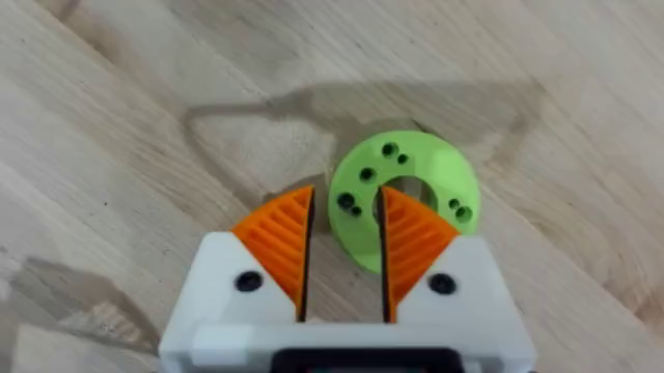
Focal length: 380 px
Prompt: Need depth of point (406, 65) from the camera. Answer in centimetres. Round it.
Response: 23 centimeters

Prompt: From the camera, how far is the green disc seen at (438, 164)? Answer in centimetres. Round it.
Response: 22 centimeters

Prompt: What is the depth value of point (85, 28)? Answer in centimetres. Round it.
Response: 22 centimeters

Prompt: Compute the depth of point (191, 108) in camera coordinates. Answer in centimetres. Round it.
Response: 23 centimeters

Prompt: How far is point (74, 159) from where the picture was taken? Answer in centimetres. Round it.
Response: 23 centimeters

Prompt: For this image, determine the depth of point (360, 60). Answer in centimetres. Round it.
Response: 23 centimeters

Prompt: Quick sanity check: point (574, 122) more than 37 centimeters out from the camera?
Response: nope

